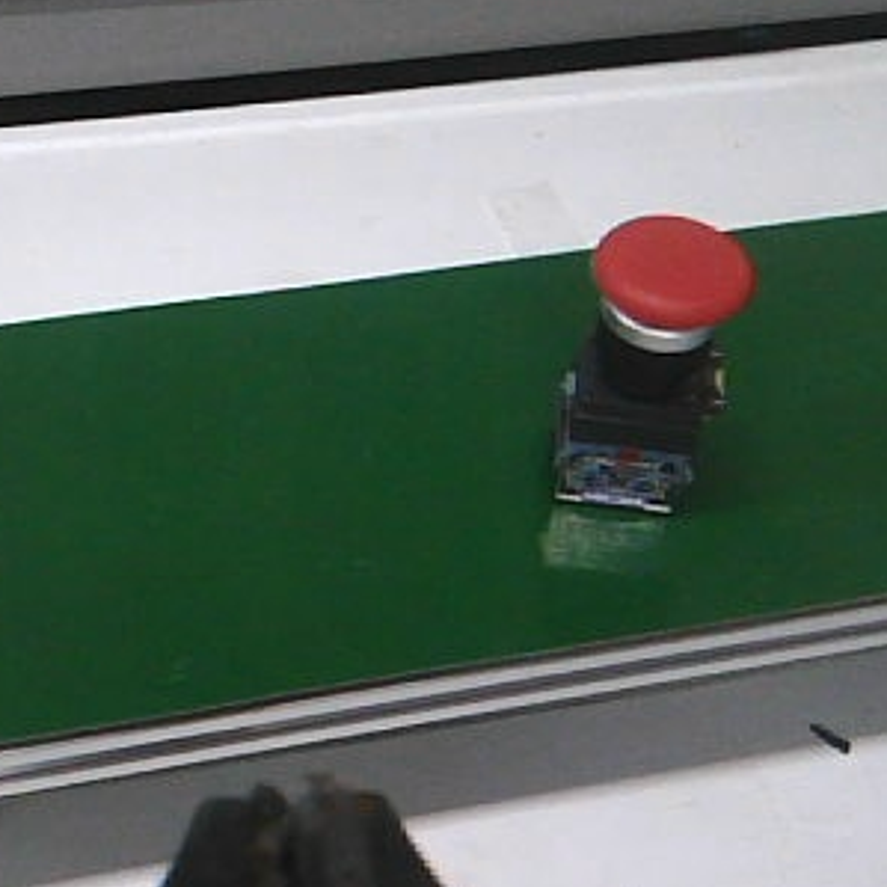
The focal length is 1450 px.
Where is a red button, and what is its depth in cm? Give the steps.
Position in the image: (674, 274)
Opposite edges: (594, 274), (754, 274)
Apparent size = 754 - 594 = 160 px
Real size ~ 3.7 cm
Depth = focal length * real size / apparent size = 1450 * 3.7 / 160 = 33.5 cm
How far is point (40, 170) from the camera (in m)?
0.596
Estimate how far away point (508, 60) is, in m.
0.647
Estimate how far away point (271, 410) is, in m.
0.418
